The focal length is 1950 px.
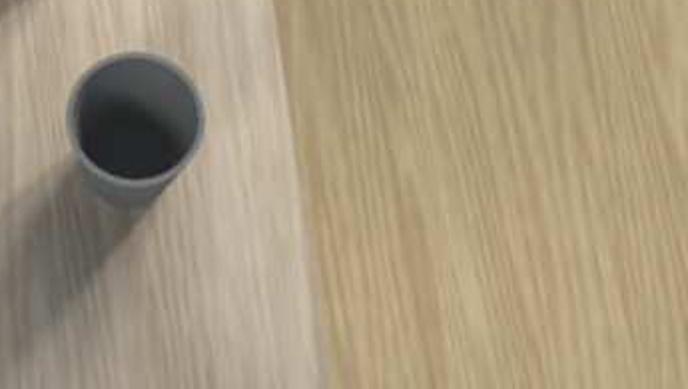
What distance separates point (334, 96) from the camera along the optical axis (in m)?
1.892

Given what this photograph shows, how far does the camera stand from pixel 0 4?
1.047 m

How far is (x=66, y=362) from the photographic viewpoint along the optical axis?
100.7 centimetres

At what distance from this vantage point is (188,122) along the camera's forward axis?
3.210ft

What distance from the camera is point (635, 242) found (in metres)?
1.902
